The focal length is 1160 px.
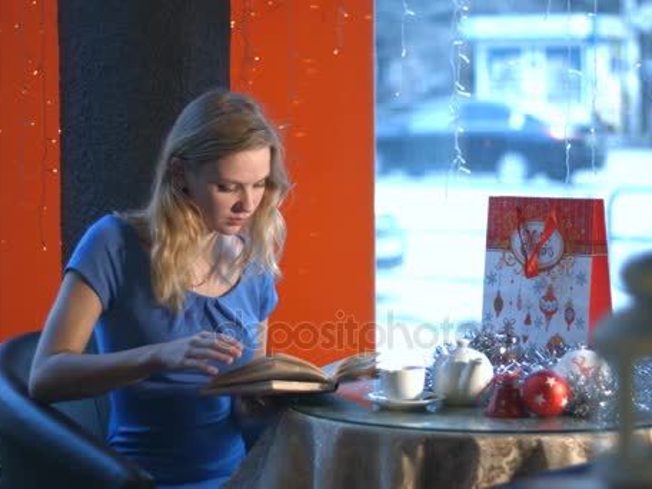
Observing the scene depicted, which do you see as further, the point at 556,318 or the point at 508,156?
the point at 508,156

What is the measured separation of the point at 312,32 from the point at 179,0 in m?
1.55

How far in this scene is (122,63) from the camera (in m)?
3.07

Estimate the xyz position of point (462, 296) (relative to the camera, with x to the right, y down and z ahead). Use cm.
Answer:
(77, 30, 656)

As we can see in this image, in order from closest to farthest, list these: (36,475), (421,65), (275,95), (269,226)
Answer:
(36,475) < (269,226) < (275,95) < (421,65)

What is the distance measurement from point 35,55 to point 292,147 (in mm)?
1072

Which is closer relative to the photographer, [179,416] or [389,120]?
[179,416]

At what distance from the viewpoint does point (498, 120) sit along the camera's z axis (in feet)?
18.8

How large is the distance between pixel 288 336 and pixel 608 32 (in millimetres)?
2093

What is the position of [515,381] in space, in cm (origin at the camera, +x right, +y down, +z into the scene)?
(33, 24, 203)

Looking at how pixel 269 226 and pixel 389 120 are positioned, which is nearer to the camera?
pixel 269 226

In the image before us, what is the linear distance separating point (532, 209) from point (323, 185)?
2391mm

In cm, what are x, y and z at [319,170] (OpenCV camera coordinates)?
(-3, -29, 465)

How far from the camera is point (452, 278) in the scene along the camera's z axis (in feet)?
22.8

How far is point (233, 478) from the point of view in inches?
86.2

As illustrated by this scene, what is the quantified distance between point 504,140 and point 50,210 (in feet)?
7.29

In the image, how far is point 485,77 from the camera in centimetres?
562

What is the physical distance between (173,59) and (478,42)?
274 centimetres

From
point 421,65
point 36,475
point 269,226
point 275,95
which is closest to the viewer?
point 36,475

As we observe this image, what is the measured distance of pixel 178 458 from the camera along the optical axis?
91.8 inches

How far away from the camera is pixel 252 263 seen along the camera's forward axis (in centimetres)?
253

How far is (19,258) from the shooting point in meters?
4.67

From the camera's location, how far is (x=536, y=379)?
1997 millimetres
